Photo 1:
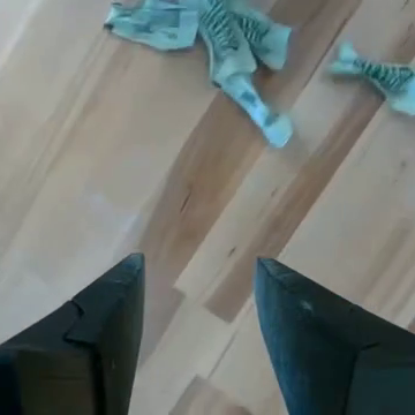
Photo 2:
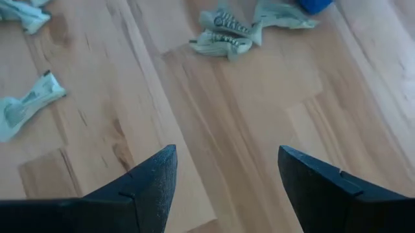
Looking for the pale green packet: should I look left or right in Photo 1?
Right.

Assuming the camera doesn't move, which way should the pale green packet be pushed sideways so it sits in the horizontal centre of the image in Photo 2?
Left.

